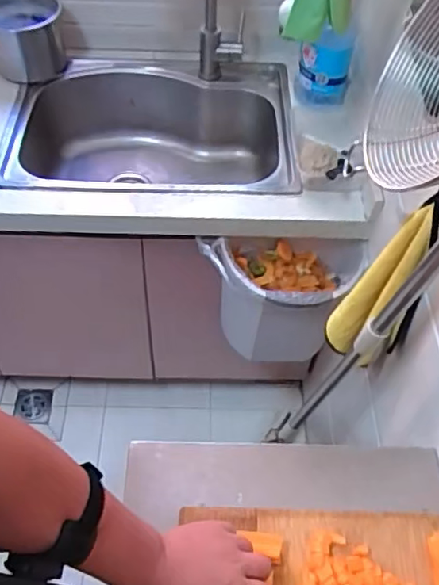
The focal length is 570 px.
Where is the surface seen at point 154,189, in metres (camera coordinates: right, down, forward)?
(-0.119, -0.189, 1.042)

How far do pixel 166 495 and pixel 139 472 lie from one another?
4.4 centimetres

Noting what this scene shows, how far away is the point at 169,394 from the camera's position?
1.637 meters

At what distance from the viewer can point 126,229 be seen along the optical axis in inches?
40.90

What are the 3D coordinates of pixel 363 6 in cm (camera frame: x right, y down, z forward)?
(26.6, -52.6, 105.8)

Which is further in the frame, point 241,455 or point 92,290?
point 92,290

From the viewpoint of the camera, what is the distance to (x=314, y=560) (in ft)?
2.070

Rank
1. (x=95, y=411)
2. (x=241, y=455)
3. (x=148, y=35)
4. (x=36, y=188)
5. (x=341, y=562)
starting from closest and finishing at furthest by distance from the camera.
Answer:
(x=341, y=562) → (x=241, y=455) → (x=36, y=188) → (x=148, y=35) → (x=95, y=411)

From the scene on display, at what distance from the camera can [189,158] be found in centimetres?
137.7

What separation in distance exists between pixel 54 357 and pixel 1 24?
792 millimetres

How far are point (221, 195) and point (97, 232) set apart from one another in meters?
0.237

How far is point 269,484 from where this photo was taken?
2.323ft

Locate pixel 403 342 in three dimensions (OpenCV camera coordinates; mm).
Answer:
(274, 74, 854)

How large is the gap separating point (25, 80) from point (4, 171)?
29.7cm

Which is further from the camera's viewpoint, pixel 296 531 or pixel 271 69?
pixel 271 69

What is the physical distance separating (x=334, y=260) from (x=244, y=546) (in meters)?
0.669

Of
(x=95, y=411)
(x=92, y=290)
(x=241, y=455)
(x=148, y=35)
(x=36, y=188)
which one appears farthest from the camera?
(x=95, y=411)

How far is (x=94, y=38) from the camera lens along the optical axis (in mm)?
1253

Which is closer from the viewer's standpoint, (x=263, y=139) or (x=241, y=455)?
(x=241, y=455)

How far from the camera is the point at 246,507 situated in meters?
0.678

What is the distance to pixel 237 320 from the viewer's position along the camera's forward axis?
112.9 centimetres

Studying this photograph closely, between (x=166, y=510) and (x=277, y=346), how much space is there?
535 millimetres

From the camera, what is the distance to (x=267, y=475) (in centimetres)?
71.6
